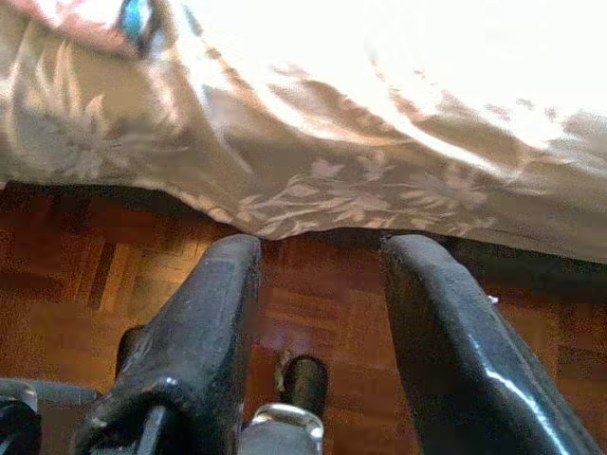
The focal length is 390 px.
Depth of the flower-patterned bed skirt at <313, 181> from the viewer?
38.9 cm

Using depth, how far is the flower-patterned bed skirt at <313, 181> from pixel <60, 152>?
26.5 cm

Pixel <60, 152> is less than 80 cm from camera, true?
Yes

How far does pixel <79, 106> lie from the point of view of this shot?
32.7 cm

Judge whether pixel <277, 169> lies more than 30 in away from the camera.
No

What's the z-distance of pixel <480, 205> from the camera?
39.2 cm

